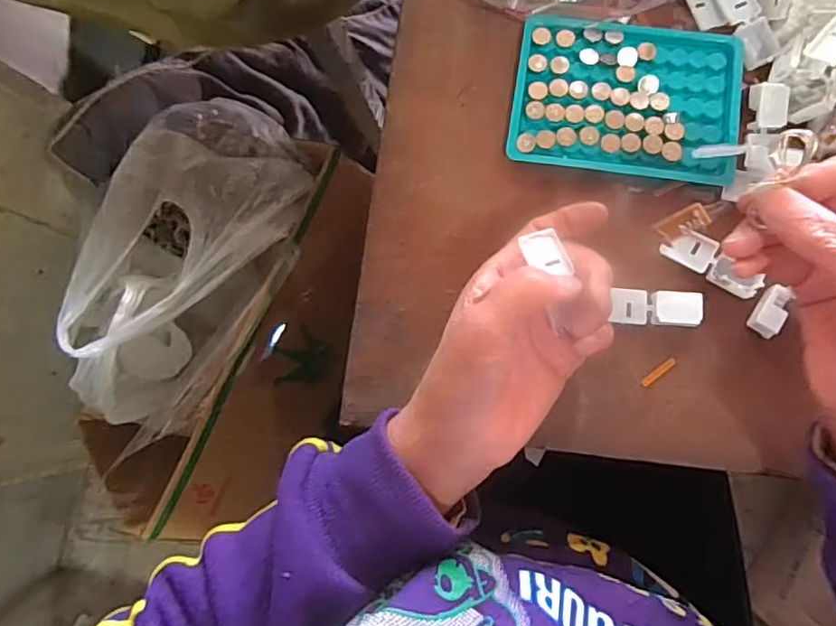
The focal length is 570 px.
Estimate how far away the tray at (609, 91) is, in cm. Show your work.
Opposite edges: (513, 88), (741, 115)
Physical span: about 13.7 cm
Span in pixels = sqrt((741 - 513)^2 + (115 - 88)^2) = 230 px
Depth = focal length * physical span / span in pixels = 570 * 13.7 / 230 = 34.0 cm
